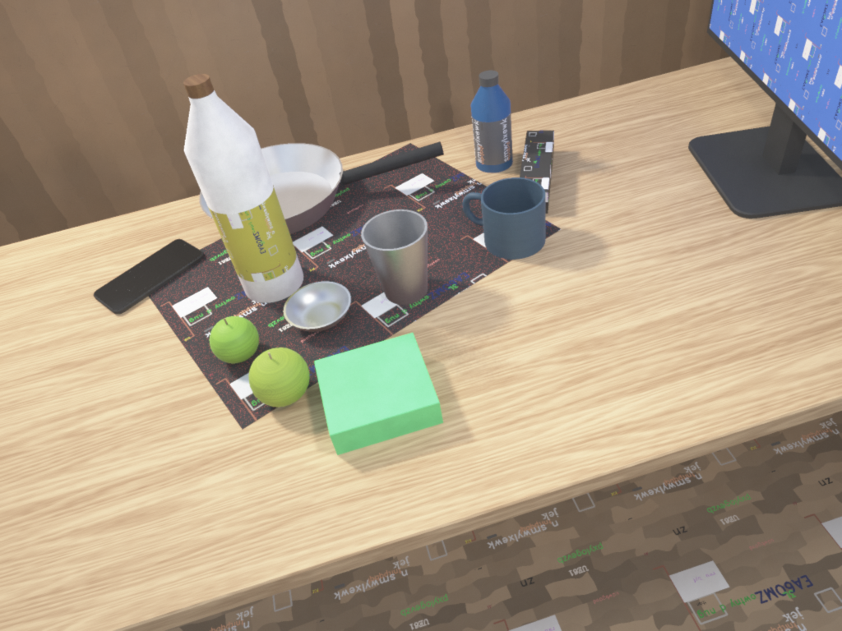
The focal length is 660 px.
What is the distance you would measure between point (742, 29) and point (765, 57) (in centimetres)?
8.5

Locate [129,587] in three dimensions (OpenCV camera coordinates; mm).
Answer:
(-290, 271, 658)

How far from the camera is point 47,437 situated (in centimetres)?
81.4

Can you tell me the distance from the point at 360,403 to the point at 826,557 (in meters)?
1.05

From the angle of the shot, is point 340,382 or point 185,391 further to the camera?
point 185,391

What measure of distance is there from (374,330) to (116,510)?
365mm

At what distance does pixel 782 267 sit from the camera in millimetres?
854

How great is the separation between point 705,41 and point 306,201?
103.0 centimetres

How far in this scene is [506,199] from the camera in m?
0.96

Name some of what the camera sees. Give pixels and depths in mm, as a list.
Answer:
- bowl [317,306]: 914 mm
- bottle [240,195]: 817 mm

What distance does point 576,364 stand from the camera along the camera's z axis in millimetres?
785

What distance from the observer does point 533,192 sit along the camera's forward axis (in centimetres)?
94.2

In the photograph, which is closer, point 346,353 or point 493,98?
point 346,353

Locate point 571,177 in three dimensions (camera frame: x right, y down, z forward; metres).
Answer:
(0.241, -0.223, 1.063)

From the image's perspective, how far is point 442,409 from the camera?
0.76 m

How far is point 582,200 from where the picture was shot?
39.95 inches

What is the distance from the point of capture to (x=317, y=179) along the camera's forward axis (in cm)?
115.2

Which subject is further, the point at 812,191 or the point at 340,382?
the point at 812,191
